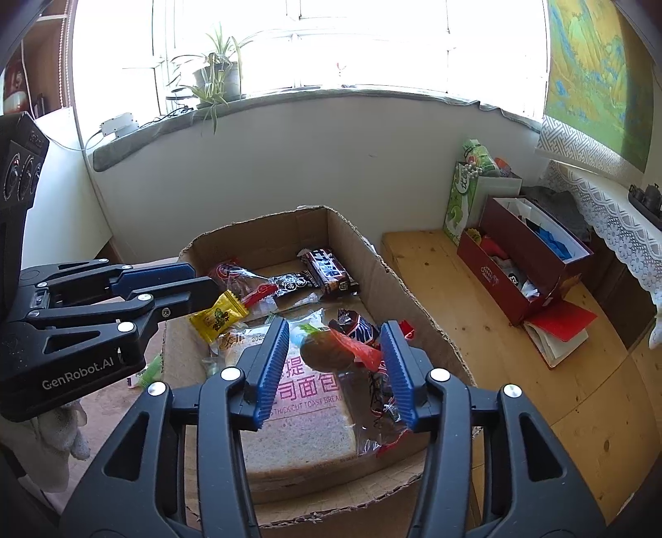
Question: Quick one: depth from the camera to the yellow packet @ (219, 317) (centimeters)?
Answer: 16.4 centimetres or so.

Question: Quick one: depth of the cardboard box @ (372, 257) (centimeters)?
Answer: 21.2 centimetres or so.

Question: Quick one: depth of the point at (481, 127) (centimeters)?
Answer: 58.8 centimetres or so.

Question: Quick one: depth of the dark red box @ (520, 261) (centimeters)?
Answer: 51.0 centimetres or so.

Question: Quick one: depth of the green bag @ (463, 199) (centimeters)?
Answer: 66.4 centimetres or so.

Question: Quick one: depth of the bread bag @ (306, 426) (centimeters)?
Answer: 12.4 centimetres or so.

